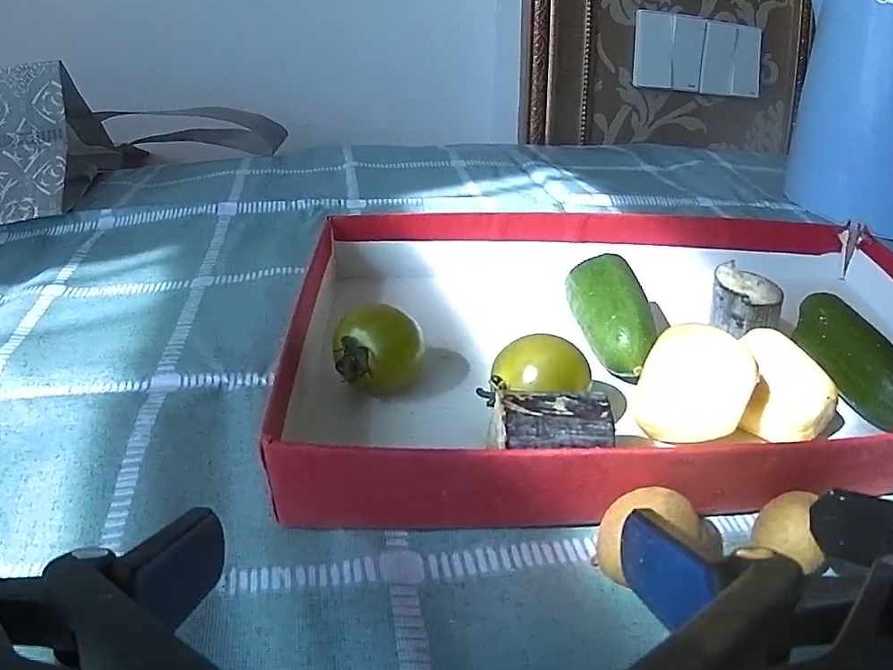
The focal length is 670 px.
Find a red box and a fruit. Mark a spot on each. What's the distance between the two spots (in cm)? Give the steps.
Red box: at (482, 278), depth ~ 33.5 cm
Fruit: at (607, 299), depth ~ 26.6 cm
Gap in the image plane ~ 4.8 cm
Depth gap = 33.5 - 26.6 = 6.9 cm
Straight-line distance = sqrt(gap in the image plane**2 + depth gap**2) = sqrt(4.8**2 + 6.9**2) = 8.4 cm
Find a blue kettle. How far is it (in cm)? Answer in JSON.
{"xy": [872, 157], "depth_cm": 43.8}
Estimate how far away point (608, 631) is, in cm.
16.5
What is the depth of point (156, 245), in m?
0.40
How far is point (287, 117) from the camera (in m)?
0.69
